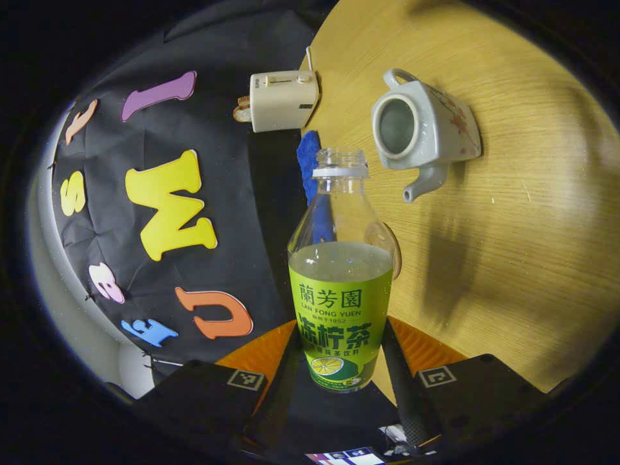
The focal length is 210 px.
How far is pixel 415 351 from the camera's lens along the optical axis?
82mm

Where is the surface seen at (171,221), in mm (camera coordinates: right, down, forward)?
(-427, -39, 528)

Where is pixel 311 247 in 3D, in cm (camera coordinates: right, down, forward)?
(0.1, 0.9, 10.2)

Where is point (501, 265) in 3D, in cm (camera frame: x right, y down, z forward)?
(14.6, 2.9, 10.6)

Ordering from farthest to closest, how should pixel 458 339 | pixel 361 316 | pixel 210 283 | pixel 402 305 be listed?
1. pixel 210 283
2. pixel 402 305
3. pixel 458 339
4. pixel 361 316

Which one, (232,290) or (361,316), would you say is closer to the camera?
(361,316)

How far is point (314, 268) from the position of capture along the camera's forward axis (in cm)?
9.8

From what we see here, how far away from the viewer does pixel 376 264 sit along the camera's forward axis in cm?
9.7

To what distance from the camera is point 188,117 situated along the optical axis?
44.9cm

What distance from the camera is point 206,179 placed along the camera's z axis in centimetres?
51.9

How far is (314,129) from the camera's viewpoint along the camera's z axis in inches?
17.62

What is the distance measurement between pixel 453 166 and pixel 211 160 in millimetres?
573

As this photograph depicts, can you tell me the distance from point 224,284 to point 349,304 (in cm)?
62.6

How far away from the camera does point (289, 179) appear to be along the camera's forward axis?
57.1cm

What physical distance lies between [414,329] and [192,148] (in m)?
0.657

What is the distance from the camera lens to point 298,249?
10.6 centimetres

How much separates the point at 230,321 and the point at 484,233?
81.6 centimetres

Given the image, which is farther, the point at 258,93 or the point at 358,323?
the point at 258,93

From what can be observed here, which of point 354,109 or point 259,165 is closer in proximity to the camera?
point 354,109

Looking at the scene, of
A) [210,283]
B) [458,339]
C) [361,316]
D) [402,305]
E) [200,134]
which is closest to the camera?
[361,316]

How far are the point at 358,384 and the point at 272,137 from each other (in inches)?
24.69

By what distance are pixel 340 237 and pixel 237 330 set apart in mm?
797

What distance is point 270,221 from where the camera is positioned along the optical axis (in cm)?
58.9
